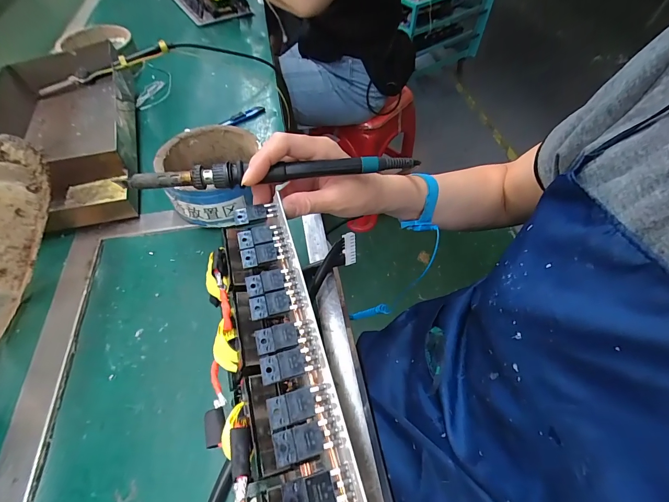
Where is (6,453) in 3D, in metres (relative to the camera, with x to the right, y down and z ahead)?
(-0.268, 0.165, 0.264)

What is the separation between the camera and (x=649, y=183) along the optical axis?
0.592 feet

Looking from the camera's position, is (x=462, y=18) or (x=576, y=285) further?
(x=462, y=18)

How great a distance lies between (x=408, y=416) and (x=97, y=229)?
0.438 meters

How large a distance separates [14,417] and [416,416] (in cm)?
38.6

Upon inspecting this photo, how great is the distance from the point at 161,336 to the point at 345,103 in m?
0.840

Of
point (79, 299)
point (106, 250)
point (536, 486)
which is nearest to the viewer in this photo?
point (536, 486)

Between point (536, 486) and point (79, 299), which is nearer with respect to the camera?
point (536, 486)

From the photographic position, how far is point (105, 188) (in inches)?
15.53

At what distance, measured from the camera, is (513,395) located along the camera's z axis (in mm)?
249

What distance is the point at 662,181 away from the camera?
0.176m

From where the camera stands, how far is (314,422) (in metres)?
0.170

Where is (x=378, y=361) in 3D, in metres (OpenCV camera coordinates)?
(0.062, 0.157, 0.461)

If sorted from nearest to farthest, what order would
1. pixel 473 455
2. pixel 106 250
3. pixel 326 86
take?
pixel 473 455, pixel 106 250, pixel 326 86

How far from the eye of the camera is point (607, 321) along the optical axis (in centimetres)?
17.8

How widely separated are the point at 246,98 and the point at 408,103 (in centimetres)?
71.6

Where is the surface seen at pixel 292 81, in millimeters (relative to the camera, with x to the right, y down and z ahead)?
(-118, -483, 921)

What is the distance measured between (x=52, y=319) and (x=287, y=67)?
2.898 feet

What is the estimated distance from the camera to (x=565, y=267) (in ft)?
0.692

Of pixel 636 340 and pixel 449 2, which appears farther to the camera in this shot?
pixel 449 2

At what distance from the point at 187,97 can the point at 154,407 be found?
514mm

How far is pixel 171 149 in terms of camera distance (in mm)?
397

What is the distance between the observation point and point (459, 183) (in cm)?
37.8
